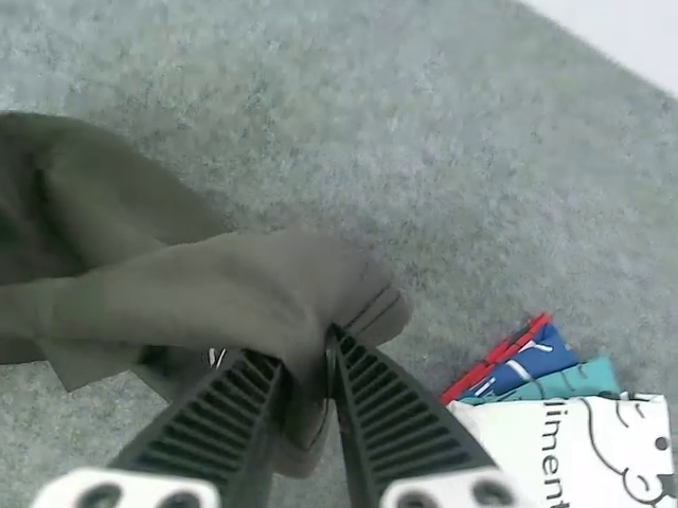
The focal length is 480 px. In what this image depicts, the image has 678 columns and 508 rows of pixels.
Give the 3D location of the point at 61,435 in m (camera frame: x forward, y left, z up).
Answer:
(0.279, 0.168, -0.106)

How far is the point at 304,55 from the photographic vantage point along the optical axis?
350mm

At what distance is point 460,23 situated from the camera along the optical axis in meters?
0.391

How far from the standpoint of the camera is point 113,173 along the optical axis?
25.6 centimetres

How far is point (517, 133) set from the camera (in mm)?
393

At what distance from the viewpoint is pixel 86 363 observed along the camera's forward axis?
0.805 feet

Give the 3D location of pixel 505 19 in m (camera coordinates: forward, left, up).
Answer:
(0.404, -0.132, 0.198)

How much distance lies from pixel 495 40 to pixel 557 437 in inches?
12.17

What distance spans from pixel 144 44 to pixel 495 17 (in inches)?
10.92

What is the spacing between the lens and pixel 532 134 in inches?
15.64

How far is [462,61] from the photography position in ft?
1.269

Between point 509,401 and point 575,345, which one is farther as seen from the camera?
point 575,345

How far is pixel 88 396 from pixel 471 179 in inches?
11.97

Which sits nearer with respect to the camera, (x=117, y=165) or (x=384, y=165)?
(x=117, y=165)

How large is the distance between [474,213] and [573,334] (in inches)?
5.04

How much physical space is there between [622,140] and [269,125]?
0.310 meters

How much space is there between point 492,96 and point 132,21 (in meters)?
0.272

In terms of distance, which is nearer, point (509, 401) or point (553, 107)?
point (509, 401)

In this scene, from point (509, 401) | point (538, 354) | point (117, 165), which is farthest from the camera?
point (538, 354)

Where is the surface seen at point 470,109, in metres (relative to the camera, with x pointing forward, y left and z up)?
(0.384, -0.097, 0.116)

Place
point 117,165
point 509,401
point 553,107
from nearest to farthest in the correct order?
1. point 117,165
2. point 509,401
3. point 553,107

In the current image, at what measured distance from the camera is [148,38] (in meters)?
0.321

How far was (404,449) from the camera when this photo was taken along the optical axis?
0.087 m
